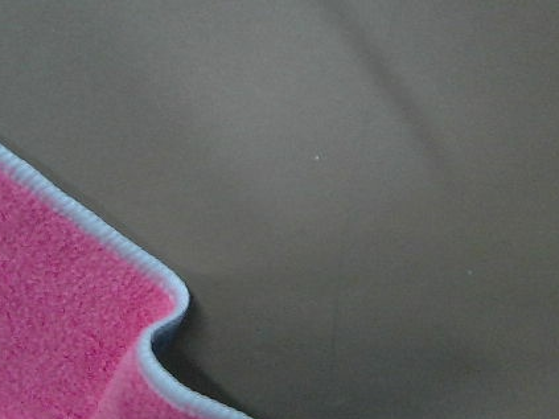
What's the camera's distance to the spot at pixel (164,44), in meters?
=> 0.177 meters
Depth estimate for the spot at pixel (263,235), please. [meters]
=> 0.198 meters
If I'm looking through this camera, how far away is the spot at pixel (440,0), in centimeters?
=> 18.3 centimeters
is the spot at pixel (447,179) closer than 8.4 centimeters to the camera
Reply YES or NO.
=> NO
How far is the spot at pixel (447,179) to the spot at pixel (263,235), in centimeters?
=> 6.2 centimeters
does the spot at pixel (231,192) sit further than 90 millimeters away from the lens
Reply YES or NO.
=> YES
